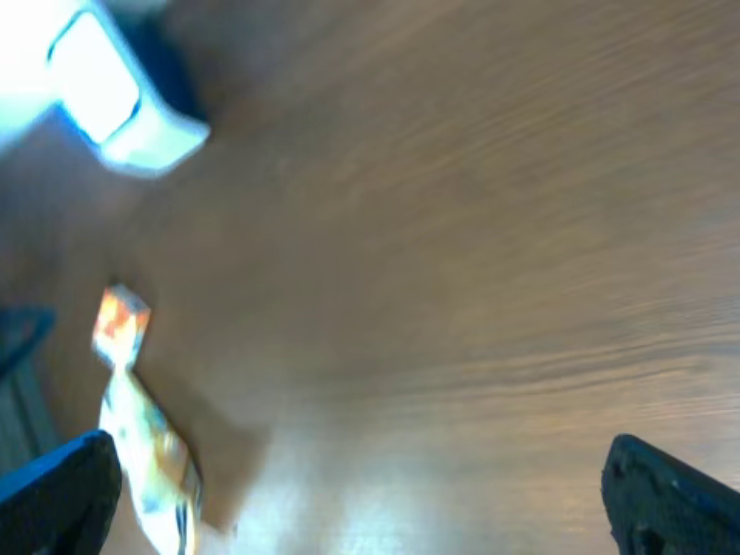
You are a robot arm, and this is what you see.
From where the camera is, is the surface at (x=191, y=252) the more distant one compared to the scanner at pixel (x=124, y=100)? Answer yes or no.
yes
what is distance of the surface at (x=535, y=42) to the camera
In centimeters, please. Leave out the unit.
32.2
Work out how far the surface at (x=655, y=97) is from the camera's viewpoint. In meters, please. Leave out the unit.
0.296
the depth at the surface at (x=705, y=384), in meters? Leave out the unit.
0.307
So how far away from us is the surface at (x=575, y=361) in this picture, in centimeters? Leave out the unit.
34.1
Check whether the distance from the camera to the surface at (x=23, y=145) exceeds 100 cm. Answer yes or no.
no
